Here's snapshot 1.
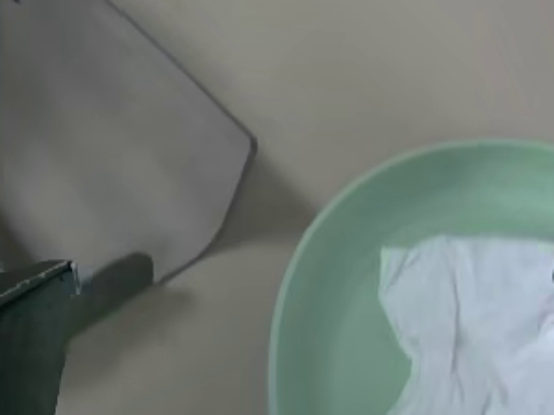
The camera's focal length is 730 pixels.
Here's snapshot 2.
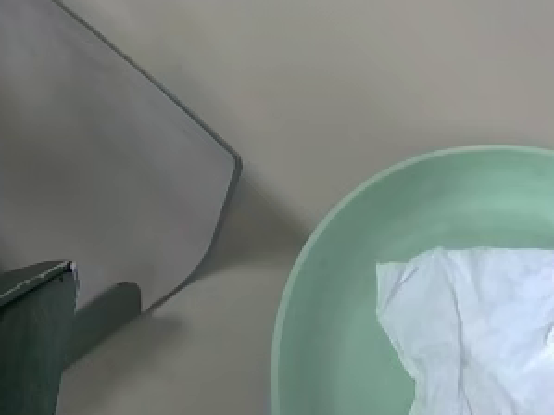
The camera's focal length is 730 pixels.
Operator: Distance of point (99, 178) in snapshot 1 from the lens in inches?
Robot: About 10.4 in.
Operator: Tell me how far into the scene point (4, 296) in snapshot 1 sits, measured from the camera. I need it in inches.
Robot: About 3.1 in.
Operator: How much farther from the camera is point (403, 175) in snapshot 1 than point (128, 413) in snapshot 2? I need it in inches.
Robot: 2.0 in.
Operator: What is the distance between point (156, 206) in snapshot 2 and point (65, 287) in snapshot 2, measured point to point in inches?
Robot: About 6.2 in.
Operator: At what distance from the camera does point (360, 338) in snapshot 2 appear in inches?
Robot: About 9.3 in.
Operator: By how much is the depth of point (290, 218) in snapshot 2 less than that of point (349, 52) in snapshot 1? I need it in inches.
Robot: 2.6 in.
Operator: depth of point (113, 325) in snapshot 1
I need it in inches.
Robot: About 9.2 in.
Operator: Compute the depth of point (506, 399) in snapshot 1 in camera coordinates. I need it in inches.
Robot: About 9.5 in.
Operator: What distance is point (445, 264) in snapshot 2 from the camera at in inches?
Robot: About 9.8 in.
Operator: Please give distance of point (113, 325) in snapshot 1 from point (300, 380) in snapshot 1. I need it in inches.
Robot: About 2.5 in.
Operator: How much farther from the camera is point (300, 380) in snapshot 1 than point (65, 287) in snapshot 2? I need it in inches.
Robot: 5.1 in.
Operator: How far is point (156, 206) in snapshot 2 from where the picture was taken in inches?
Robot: About 10.1 in.
